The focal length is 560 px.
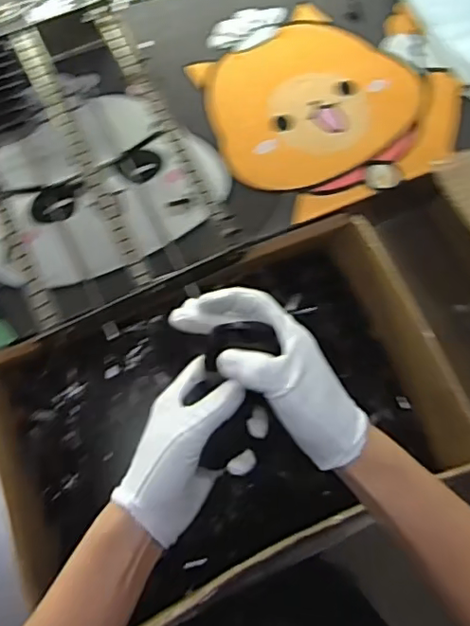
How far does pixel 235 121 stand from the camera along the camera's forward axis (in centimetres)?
58.5

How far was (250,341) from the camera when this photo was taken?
388 millimetres

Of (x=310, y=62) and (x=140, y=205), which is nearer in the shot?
(x=140, y=205)

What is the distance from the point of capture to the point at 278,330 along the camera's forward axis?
402mm

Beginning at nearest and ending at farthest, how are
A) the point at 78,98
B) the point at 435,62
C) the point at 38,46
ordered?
the point at 38,46 < the point at 78,98 < the point at 435,62

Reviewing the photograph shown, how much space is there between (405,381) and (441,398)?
0.147ft

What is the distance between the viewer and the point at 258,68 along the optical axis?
60.5 centimetres

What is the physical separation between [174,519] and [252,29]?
516 mm

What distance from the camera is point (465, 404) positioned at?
55.0 centimetres

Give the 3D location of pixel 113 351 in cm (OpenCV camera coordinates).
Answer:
(-12.2, 3.7, 55.9)

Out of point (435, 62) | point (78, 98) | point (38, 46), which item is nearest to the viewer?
point (38, 46)

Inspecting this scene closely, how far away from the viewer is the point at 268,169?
57.5cm

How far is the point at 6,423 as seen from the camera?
52.6 cm

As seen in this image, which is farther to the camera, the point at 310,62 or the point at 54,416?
the point at 310,62

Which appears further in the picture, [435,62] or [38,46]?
[435,62]

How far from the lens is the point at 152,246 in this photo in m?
0.54

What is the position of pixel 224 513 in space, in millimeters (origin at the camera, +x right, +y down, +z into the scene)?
(-13, 186, 566)

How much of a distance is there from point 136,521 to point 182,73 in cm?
45.3

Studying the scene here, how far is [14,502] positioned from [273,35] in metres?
0.55

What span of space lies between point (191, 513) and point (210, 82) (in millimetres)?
434

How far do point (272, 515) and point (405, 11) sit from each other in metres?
0.58

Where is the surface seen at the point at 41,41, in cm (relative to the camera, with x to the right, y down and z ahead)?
(-19.6, -27.5, 51.9)

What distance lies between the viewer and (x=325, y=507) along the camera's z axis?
58.8 centimetres
